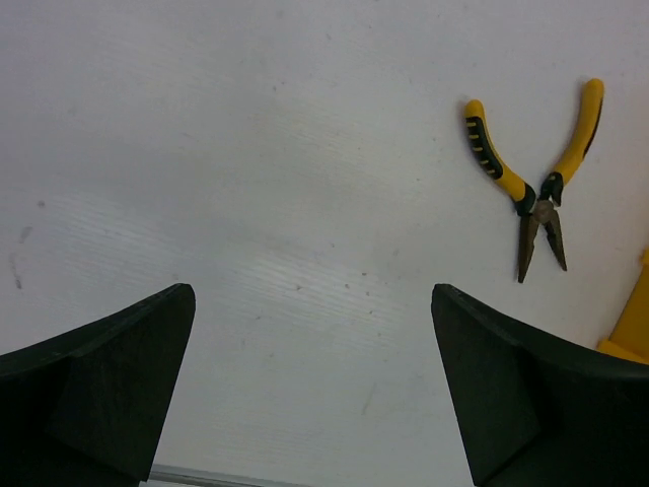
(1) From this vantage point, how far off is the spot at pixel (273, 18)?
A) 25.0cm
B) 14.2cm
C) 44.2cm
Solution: A
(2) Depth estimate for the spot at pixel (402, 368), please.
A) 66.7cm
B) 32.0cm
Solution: B
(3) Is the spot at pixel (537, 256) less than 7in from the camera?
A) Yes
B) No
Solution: B
